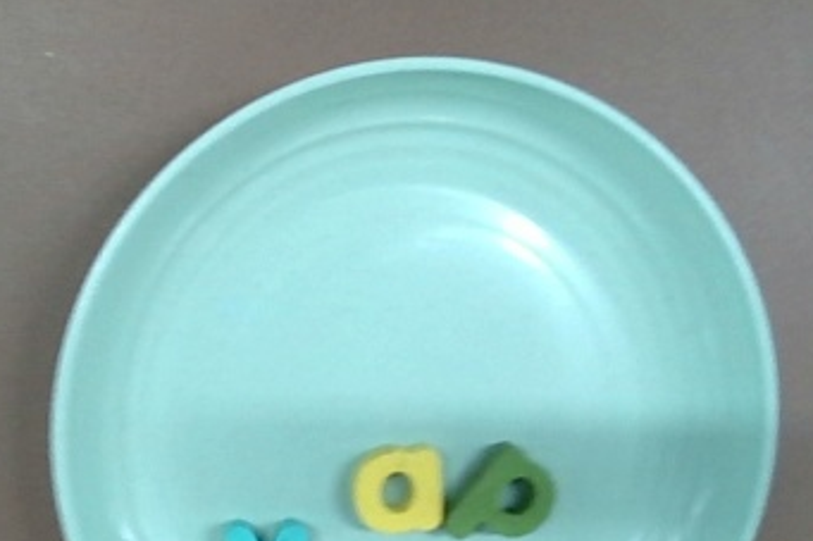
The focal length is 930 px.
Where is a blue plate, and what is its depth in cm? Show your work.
Pixel: (449, 256)
Edge pixels: (64, 525), (764, 311)
Size in pixels = √((764 − 64)² + (525 − 311)²) = 732 px
Real size ≈ 19.8 cm
Distance = focal length × real size ÷ size in pixels = 930 × 19.8 ÷ 732 = 25.2 cm
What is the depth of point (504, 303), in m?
0.266
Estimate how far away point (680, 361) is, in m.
0.270
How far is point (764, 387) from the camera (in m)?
0.262
